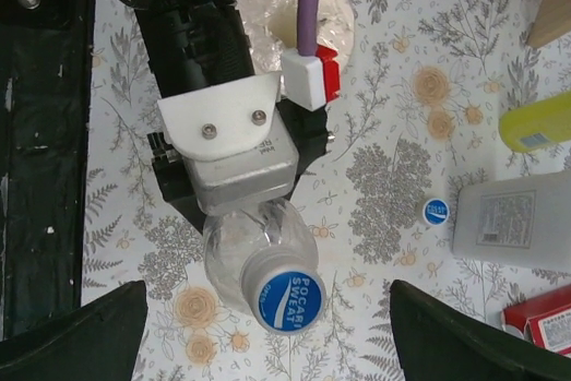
A crop window starts centred on the image; to move it farther from the white bottle @ <552, 221>, should it slide left or right?
left
If we keep only the pixel columns to the left of the cap @ <284, 292>'s center, is the white bottle @ <552, 221>'s center kept?
no
With y pointing up, when moving the mouse from the white bottle @ <552, 221> to the cap @ <284, 292>, is the vertical offset positive or negative?
negative
If a flash went off at the camera, which object would its light reach first, the cap @ <284, 292> or the white bottle @ <552, 221>?
the cap
